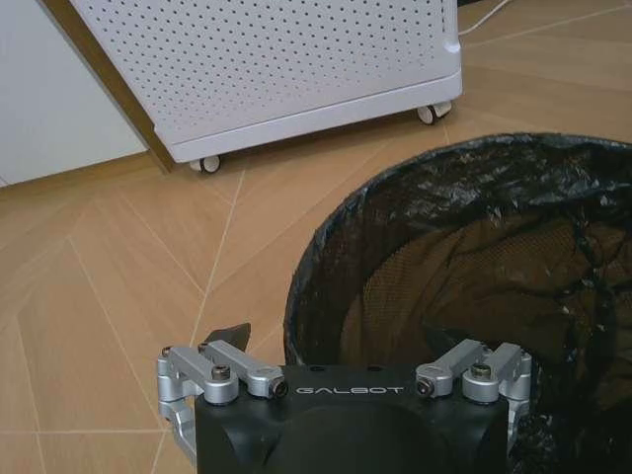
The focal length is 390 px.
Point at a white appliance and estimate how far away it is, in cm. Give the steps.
Pixel: (227, 74)
Endpoints: (126, 80), (460, 80)
Span in the image = 460 - 126 = 334 px
Physical span ≈ 55.3 cm
Distance = focal length * physical span / span in the image = 390 * 55.3 / 334 = 64.6 cm
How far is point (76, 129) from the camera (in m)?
0.774
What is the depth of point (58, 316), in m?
0.658
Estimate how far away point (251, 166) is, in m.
0.789
